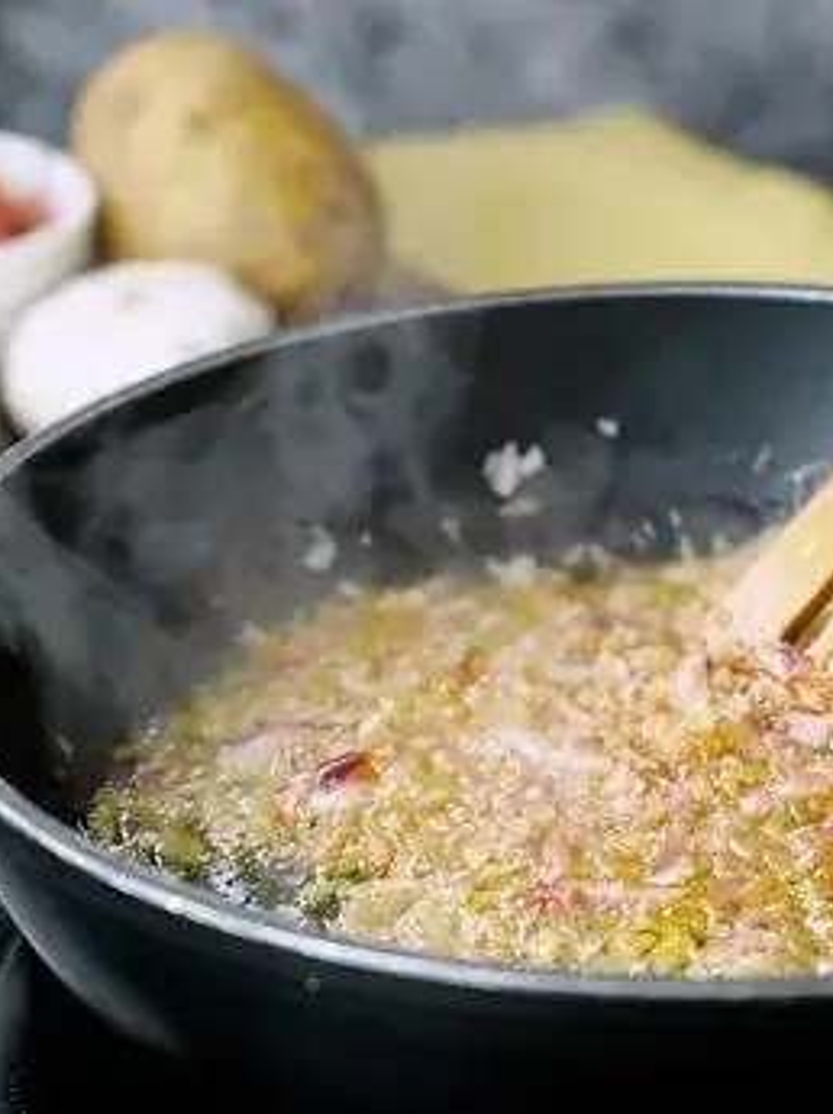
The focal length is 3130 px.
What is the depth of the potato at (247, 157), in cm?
84.9
